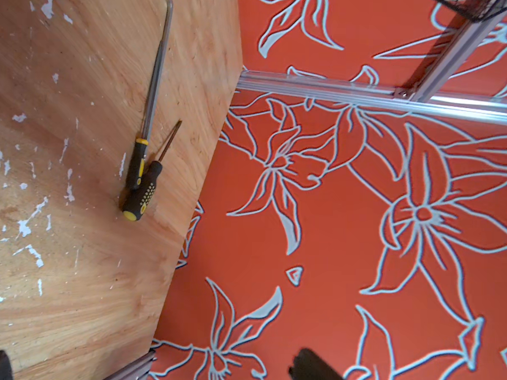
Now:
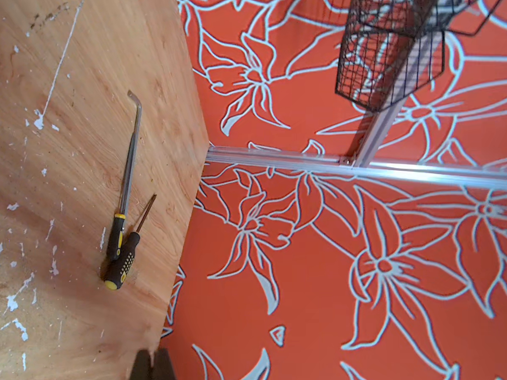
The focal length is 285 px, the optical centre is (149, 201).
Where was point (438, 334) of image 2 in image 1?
[469, 287]
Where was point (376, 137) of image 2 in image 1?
[451, 64]
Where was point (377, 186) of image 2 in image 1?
[433, 125]
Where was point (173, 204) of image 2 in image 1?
[198, 134]
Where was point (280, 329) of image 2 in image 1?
[298, 270]
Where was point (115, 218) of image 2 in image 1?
[137, 143]
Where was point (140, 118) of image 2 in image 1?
[171, 21]
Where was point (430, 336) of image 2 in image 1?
[459, 289]
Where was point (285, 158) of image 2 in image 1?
[329, 88]
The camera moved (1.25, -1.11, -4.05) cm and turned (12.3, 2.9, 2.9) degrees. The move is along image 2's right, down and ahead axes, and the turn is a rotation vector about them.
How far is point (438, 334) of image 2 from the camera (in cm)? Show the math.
Same point in image 1: (469, 287)
Lens distortion: small, but non-square pixels can throw off triangulation
Depth by eye ≈ 57.4 cm
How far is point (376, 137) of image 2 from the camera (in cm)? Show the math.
Same point in image 1: (451, 64)
Lens distortion: small, but non-square pixels can throw off triangulation
Depth by eye ≈ 63.2 cm
